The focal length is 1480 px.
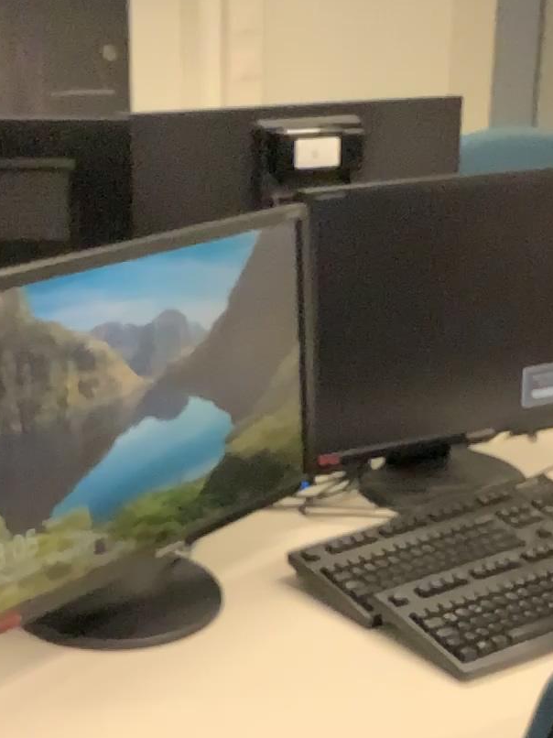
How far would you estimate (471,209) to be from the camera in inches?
76.5

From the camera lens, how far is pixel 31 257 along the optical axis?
1.95 meters

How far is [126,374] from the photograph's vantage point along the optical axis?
1.60 meters

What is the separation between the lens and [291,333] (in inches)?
71.6

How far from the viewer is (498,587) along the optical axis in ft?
5.59

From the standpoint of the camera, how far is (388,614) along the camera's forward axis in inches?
65.2

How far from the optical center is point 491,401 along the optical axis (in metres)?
2.04

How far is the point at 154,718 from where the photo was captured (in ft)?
4.87
